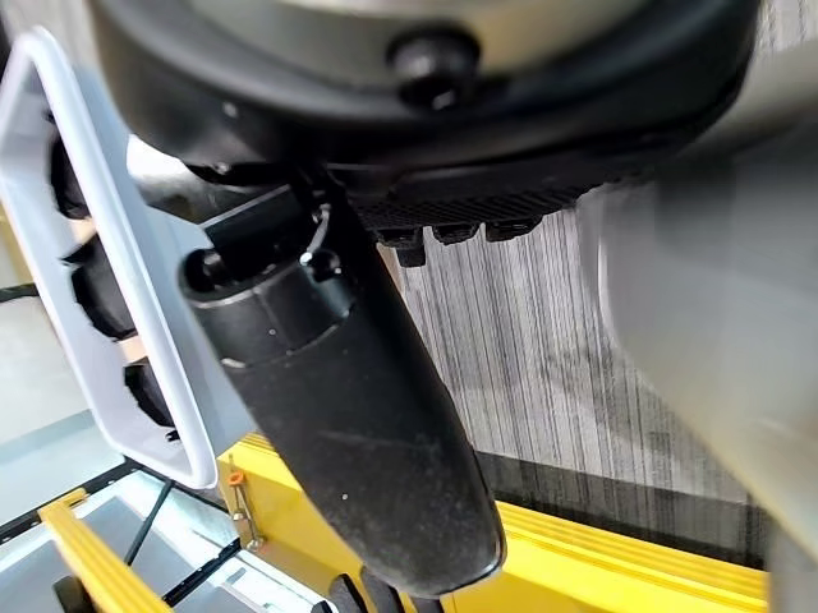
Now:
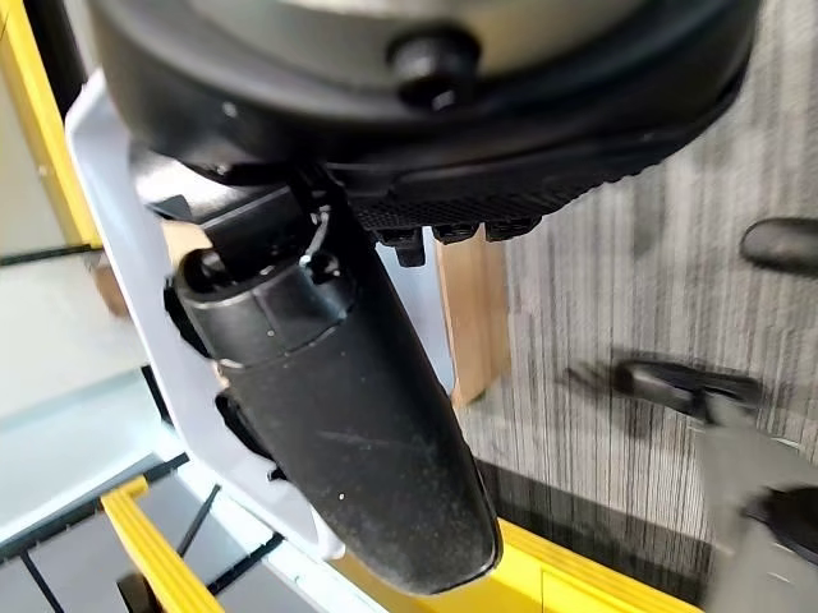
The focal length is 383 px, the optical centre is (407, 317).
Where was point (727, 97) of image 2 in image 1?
on the gripper
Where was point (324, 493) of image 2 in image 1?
on the gripper
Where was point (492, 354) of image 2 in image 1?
hidden
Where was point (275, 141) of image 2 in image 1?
on the gripper
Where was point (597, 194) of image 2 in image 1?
hidden
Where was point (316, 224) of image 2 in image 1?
on the gripper
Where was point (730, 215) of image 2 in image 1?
hidden
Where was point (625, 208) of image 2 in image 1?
hidden
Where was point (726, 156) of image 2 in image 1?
hidden
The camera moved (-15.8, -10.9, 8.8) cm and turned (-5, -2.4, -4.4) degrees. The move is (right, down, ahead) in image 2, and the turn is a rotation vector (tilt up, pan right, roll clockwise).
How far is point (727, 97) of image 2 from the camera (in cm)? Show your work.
In image 1: it moves with the camera, so can't triangulate
Depth: about 5.7 cm
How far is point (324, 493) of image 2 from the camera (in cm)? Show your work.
In image 1: it moves with the camera, so can't triangulate
Depth: about 7.1 cm
